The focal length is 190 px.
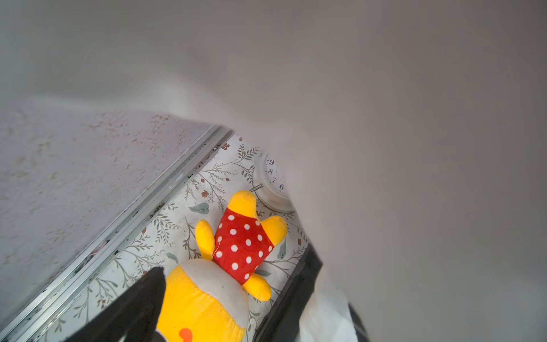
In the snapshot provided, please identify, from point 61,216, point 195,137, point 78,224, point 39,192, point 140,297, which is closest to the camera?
point 140,297

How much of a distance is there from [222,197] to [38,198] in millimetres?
218

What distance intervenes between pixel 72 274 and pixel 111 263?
0.061 m

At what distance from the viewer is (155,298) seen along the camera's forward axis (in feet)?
0.278

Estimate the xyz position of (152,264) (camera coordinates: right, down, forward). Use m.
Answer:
(-0.154, 0.128, 0.275)

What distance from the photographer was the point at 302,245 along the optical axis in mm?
308

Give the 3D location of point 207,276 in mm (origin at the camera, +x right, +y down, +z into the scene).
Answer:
(-58, 112, 213)

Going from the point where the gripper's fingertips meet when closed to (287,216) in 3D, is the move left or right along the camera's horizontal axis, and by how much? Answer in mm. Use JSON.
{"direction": "right", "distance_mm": 46}

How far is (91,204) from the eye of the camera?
0.922 ft

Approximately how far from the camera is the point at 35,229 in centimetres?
23.3

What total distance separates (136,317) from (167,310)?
0.151 m

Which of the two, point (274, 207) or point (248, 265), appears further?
point (274, 207)

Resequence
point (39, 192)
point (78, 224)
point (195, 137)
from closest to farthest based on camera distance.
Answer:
point (39, 192) < point (78, 224) < point (195, 137)

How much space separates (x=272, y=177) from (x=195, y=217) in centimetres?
13.8

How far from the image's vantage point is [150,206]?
325mm

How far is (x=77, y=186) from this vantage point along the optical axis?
247mm

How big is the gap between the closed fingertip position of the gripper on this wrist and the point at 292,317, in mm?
189

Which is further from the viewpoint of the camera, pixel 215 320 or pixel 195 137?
pixel 195 137

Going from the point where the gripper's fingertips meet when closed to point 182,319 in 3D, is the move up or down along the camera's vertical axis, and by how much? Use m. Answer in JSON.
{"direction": "down", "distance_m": 0.088}

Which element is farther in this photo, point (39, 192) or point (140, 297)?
point (39, 192)

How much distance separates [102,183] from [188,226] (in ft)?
0.440

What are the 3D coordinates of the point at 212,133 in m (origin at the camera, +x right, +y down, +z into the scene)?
(-0.102, -0.072, 0.410)

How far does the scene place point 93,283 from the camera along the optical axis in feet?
0.852

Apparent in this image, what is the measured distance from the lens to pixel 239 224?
253 millimetres

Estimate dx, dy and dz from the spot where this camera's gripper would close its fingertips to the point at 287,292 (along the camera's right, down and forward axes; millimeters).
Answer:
(37, 111, 171)

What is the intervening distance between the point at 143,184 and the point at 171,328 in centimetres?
23.7

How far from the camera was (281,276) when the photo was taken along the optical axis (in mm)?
284
